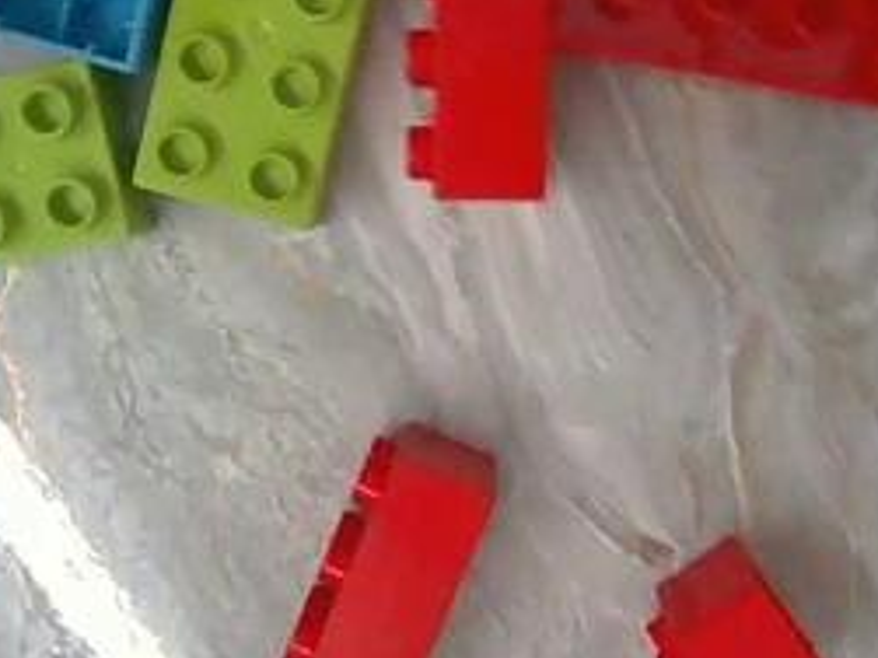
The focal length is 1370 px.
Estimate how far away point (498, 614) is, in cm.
27.5
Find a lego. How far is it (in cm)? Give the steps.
Location: (278, 22)
Edge pixels: (172, 4), (359, 48)
Span in the image = √((359 - 172)² + (48 - 4)²) = 192 px
Physical span ≈ 3.2 cm
Distance from the camera = focal length × physical span / span in the image = 1370 × 3.2 / 192 = 22.8 cm
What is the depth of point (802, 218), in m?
0.264
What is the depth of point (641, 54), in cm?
23.7
